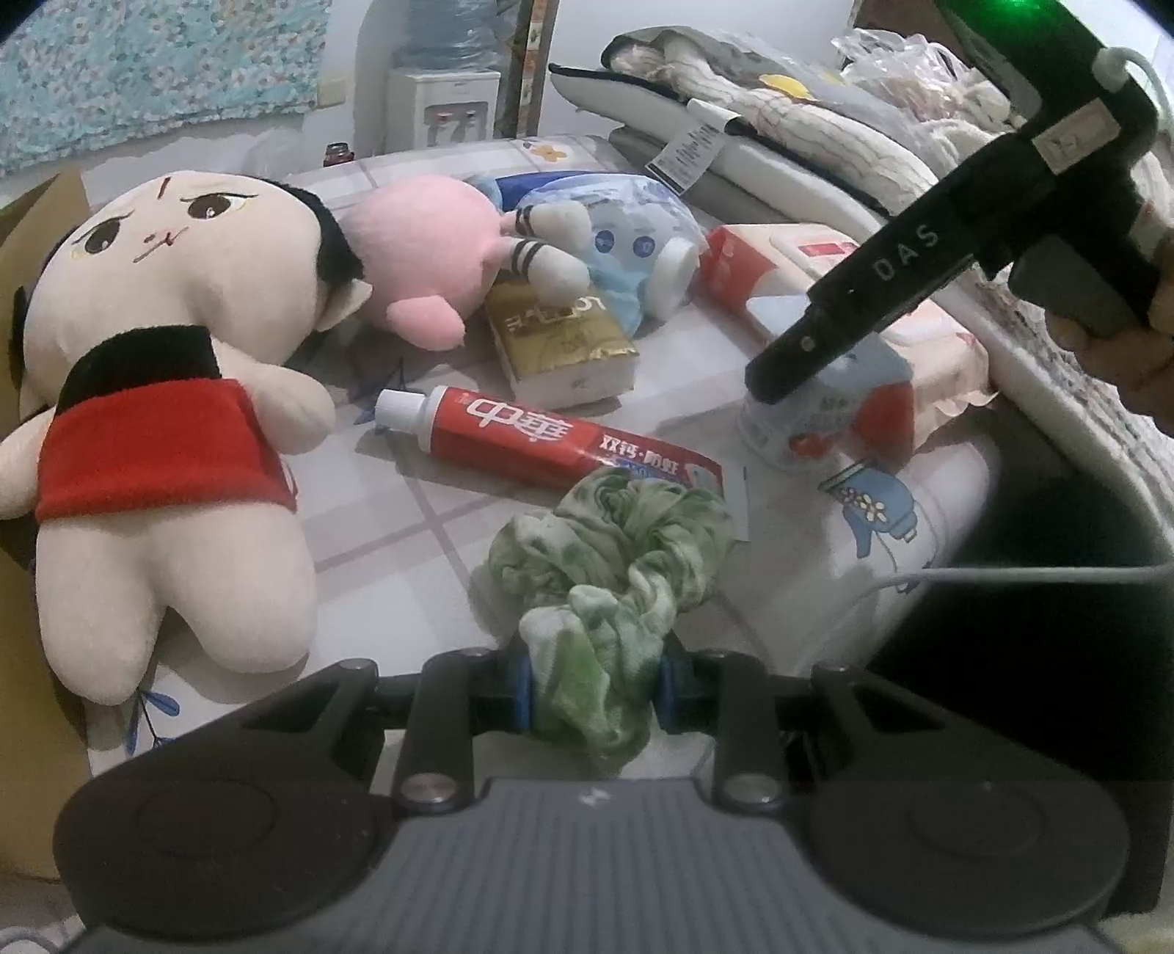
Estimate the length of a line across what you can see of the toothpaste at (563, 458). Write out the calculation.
Actual size: about 3.0 cm
Edge pixels: (555, 489), (574, 418)
Size in pixels = sqrt((574 - 555)^2 + (489 - 418)^2) = 73 px
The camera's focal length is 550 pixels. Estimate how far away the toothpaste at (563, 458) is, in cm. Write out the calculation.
Depth = focal length * actual size / size in pixels = 550 * 3.0 / 73 = 22.6 cm
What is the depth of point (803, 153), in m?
0.363
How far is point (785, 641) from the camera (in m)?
0.188
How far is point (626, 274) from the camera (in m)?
0.293
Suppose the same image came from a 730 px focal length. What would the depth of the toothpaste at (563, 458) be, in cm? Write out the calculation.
Depth = focal length * actual size / size in pixels = 730 * 3.0 / 73 = 30.0 cm
